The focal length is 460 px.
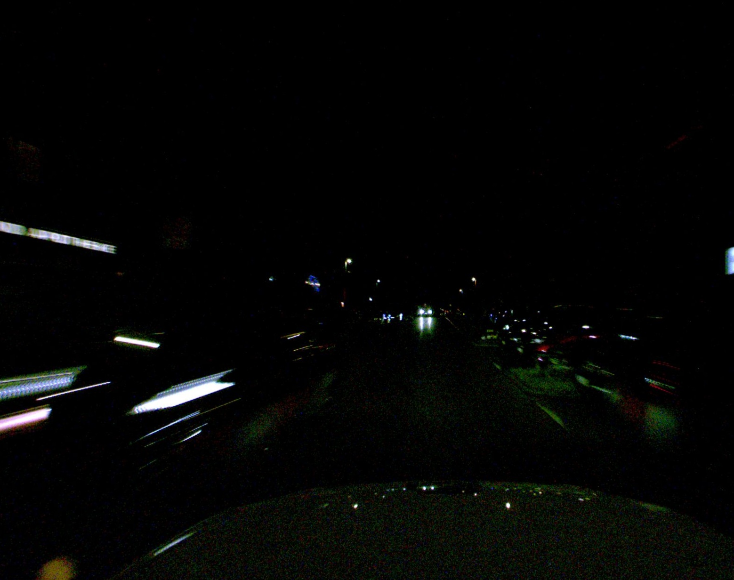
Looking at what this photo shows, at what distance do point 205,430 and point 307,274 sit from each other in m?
31.5

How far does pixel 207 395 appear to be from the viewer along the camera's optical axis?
3.72 meters

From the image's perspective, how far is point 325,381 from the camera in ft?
20.4

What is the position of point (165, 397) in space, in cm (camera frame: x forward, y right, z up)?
(372, -148, -82)

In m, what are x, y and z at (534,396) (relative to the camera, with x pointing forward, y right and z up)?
(7.52, 2.95, -1.83)

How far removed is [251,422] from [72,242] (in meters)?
15.7

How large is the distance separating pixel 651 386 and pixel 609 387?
1.52m

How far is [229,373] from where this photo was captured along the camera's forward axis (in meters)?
4.08

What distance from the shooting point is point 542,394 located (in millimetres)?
7533

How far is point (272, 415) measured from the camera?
4.27m

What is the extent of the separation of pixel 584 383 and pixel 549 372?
10.1 feet

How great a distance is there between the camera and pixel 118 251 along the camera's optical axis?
62.3 ft

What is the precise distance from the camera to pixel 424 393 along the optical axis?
8174mm

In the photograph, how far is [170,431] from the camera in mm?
3550

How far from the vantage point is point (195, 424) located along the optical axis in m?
3.78

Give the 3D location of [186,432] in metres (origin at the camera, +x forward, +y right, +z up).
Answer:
(3.62, -1.30, -1.06)

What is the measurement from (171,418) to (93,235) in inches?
642

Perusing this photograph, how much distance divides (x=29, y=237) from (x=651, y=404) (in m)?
17.1
